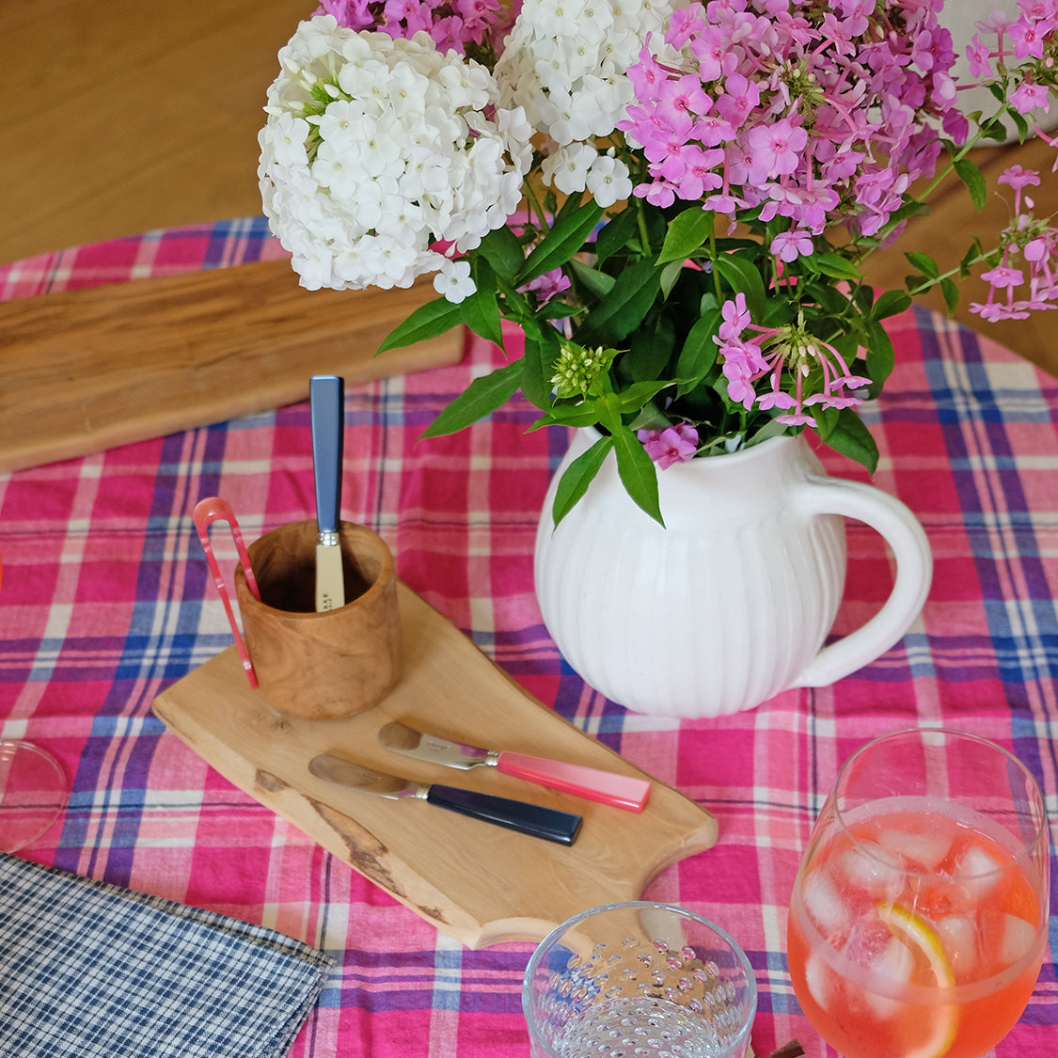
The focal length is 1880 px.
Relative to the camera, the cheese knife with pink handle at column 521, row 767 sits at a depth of 904 millimetres.
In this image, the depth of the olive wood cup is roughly 891 millimetres.
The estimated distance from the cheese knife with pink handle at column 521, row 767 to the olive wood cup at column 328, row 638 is 111 millimetres.
